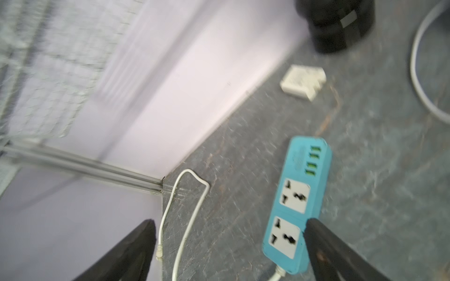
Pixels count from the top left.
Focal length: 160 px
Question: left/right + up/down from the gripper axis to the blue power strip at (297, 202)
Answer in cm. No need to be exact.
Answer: It's 9 cm right and 7 cm down.

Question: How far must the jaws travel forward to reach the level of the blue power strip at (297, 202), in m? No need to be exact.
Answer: 0.09 m.

